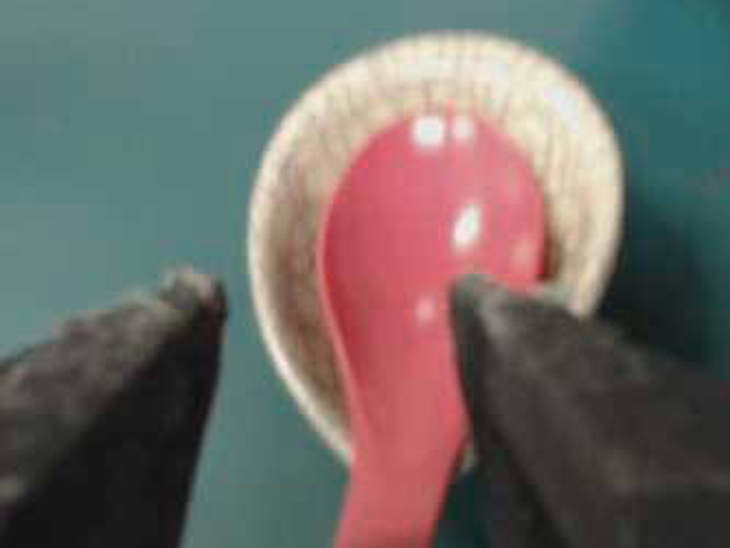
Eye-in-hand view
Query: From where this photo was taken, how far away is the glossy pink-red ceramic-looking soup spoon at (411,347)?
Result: 22 centimetres
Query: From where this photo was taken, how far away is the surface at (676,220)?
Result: 25 centimetres
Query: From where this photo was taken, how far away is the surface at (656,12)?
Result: 29 centimetres
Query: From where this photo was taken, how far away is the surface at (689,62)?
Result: 28 centimetres
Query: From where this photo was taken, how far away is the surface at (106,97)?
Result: 29 centimetres
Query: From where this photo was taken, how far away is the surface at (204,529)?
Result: 23 centimetres
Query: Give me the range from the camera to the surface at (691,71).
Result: 28 centimetres
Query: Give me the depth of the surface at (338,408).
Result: 22 centimetres
